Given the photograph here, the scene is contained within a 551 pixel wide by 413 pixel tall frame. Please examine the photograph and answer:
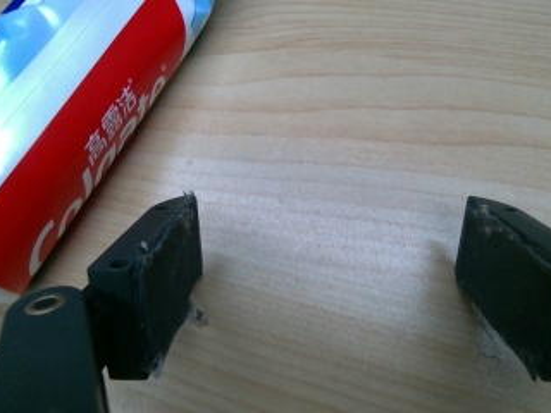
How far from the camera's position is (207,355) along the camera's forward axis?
0.320 feet

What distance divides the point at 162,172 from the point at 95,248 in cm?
3.0

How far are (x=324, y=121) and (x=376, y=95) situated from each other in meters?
0.022

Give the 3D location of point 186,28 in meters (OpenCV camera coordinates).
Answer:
(-0.030, -0.062, 0.131)

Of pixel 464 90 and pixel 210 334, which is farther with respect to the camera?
pixel 464 90

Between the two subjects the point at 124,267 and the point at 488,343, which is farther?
the point at 488,343

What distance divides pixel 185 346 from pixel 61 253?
4.7 centimetres

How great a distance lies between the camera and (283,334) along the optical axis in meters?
0.098

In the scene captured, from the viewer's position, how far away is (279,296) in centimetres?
10.3

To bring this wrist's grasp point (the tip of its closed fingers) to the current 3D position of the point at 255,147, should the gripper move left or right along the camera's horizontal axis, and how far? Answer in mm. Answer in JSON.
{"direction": "left", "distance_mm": 22}

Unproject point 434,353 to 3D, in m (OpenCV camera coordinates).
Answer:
(0.041, 0.038, 0.094)

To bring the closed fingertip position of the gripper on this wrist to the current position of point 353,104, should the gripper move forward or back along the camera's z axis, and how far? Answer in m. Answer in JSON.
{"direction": "forward", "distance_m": 0.019}

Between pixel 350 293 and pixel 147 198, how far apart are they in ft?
0.224

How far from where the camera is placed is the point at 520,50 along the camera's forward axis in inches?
5.42

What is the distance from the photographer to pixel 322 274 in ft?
0.344

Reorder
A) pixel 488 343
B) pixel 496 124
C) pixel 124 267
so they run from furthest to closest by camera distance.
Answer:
pixel 496 124
pixel 488 343
pixel 124 267

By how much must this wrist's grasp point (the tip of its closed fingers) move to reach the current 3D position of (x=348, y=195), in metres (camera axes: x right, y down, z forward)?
(0.007, -0.012, 0.004)

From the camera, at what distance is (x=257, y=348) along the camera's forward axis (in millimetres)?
97

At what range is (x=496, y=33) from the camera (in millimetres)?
142

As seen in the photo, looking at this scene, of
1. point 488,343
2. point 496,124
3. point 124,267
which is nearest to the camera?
point 124,267

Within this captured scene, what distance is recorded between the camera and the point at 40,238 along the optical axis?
9.7 centimetres

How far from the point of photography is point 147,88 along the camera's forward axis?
12.0 centimetres

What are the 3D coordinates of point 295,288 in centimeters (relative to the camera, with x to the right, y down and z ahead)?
(0.6, 2.3, 10.4)

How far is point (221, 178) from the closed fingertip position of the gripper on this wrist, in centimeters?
3.9

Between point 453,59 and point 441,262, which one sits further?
point 453,59

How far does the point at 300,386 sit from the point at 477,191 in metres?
0.078

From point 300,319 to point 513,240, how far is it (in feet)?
0.181
